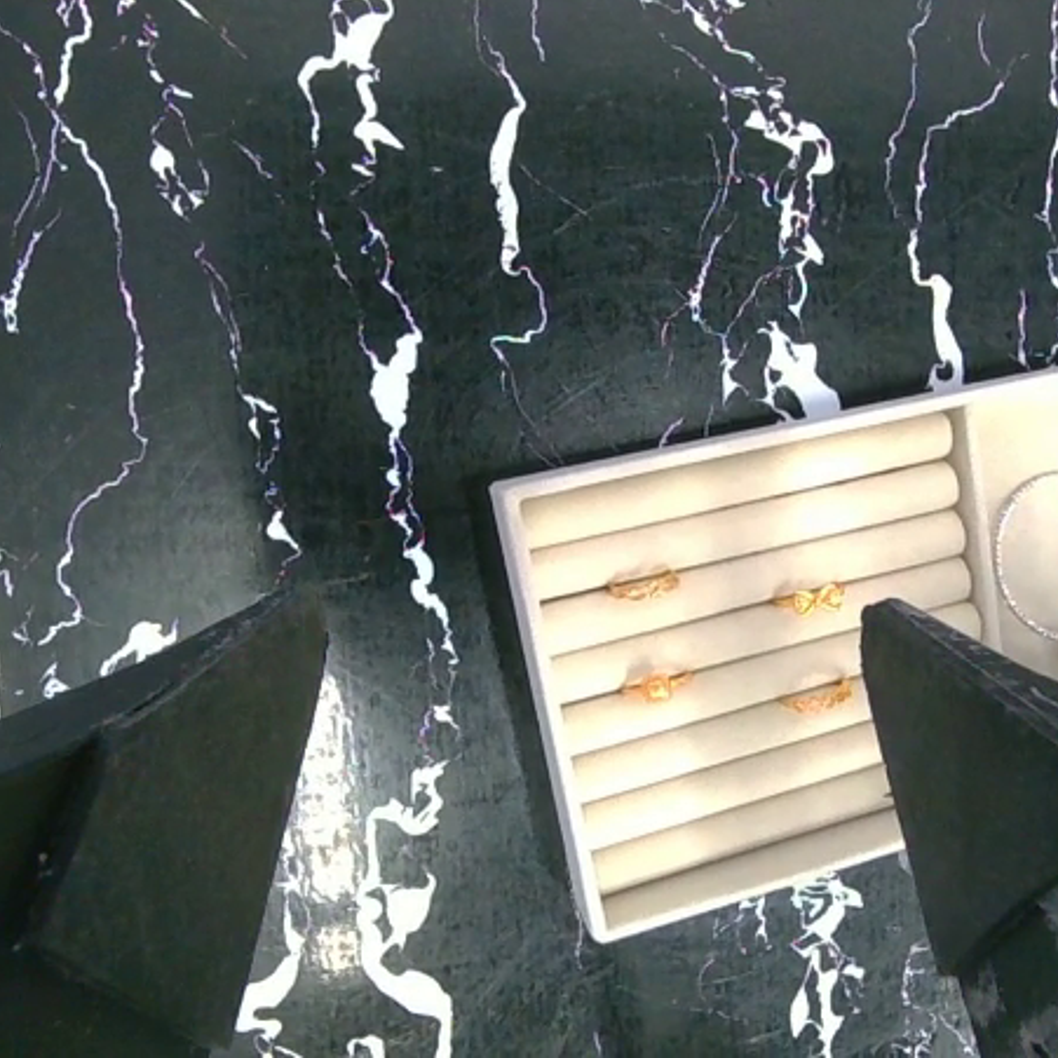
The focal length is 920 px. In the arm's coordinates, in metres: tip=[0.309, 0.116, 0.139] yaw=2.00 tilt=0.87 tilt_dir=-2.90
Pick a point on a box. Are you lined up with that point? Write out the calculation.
Box: at (676, 575)
Where the gripper would land if lowered vertically: (519, 567)
Error right in the image: about 0.048 m
Error up in the image: about -0.003 m
Image right, in the arm's axes = (cos(yaw), sin(yaw)) = (cos(2.00), sin(2.00)) = (-0.416, 0.909)
Image up, in the arm's axes = (-sin(yaw), cos(yaw)) = (-0.909, -0.416)
Move = error right * image right + error up * image up = 0.048 * (-0.416, 0.909) + (-0.003) * (-0.909, -0.416) = (-0.017, 0.045) m
Goal = tip + move = (0.309, 0.116) + (-0.017, 0.045) = (0.292, 0.161) m
Distance to move = sqrt((-0.017)^2 + 0.045^2) = 0.048 m
Lined up (within 0.02 m)? 0.048 >= 0.02, so no
